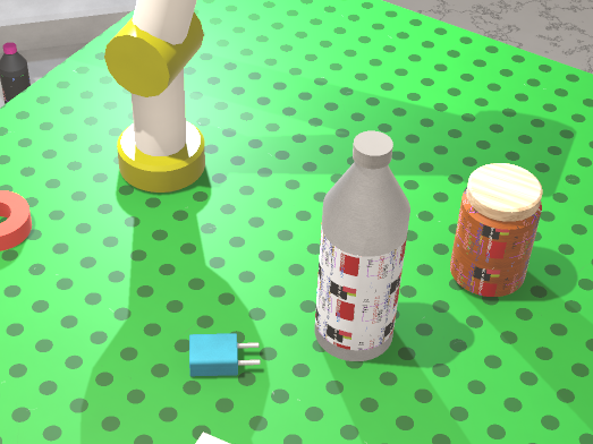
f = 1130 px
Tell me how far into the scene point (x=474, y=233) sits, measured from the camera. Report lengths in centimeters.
About 99.2 centimetres
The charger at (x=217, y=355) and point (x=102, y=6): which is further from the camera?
Point (x=102, y=6)
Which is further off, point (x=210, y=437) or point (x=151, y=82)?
Point (x=151, y=82)
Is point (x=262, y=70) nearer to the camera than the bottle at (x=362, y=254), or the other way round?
The bottle at (x=362, y=254)
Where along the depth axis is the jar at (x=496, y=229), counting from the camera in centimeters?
About 97.6 centimetres
